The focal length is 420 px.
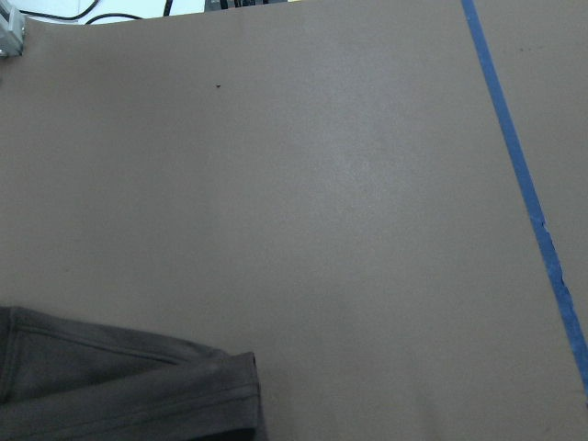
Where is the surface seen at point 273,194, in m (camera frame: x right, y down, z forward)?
(-0.016, -0.018, 0.307)

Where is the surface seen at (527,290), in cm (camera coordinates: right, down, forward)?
(15.3, 4.7, 27.9)

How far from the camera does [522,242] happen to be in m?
0.291

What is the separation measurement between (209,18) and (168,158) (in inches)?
5.35

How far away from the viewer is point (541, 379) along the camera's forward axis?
260mm

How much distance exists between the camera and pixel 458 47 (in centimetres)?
34.9

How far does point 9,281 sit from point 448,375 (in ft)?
0.968

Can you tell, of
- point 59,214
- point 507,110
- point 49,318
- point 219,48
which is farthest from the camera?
point 219,48

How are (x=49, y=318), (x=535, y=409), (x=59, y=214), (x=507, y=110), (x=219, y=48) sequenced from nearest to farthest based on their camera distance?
(x=535, y=409) < (x=49, y=318) < (x=59, y=214) < (x=507, y=110) < (x=219, y=48)

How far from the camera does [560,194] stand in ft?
0.991

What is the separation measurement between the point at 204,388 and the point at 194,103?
21.0cm

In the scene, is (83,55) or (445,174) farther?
(83,55)

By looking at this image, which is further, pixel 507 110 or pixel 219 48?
pixel 219 48

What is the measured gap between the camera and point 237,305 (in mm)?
280

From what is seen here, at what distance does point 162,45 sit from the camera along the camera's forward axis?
13.99 inches

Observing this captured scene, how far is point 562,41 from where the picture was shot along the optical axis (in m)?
0.349

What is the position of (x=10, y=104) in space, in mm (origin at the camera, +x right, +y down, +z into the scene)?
(-227, -92, 338)

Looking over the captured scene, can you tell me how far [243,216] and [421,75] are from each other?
18.2 centimetres

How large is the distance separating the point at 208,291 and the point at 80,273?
89mm

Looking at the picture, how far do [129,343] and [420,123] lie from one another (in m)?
0.259

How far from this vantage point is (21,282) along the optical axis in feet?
0.944

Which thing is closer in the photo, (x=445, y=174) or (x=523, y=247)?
(x=523, y=247)

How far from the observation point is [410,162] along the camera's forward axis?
1.028 feet
